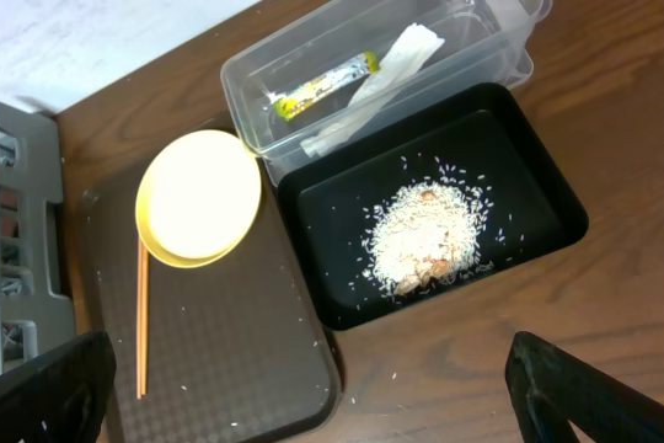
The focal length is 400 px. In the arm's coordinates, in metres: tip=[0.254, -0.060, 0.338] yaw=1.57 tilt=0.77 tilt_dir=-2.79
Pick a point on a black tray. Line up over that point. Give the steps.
Black tray: at (471, 131)
Spot straight below the gripper: (414, 345)
Error right in the picture ≈ 0.079 m
Error up in the picture ≈ 0.229 m
Picture right, in the arm's axes = (cos(yaw), sin(yaw)) = (cos(1.57), sin(1.57)) = (0.001, 1.000)
Picture up, in the arm's axes = (-sin(yaw), cos(yaw)) = (-1.000, 0.001)
Move = error right × picture right + error up × picture up = 0.079 × (0.001, 1.000) + 0.229 × (-1.000, 0.001) = (-0.229, 0.079) m
Goal = tip + move = (0.254, -0.060) + (-0.229, 0.079) = (0.025, 0.019) m
Distance to move = √((-0.229)² + 0.079²) = 0.242 m
Lined up already (within 0.02 m)? 0.242 ≥ 0.02, so no
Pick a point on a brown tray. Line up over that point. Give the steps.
Brown tray: at (244, 385)
Spot straight below the gripper: (414, 345)
Error right in the picture ≈ -0.191 m
Error up in the picture ≈ -0.046 m
Picture right, in the arm's axes = (cos(yaw), sin(yaw)) = (cos(1.57), sin(1.57)) = (0.001, 1.000)
Picture up, in the arm's axes = (-sin(yaw), cos(yaw)) = (-1.000, 0.001)
Move = error right × picture right + error up × picture up = -0.191 × (0.001, 1.000) + (-0.046) × (-1.000, 0.001) = (0.046, -0.191) m
Goal = tip + move = (0.254, -0.060) + (0.046, -0.191) = (0.300, -0.251) m
Distance to move = √(0.046² + (-0.191)²) = 0.196 m
Lined up already (within 0.02 m)? 0.196 ≥ 0.02, so no
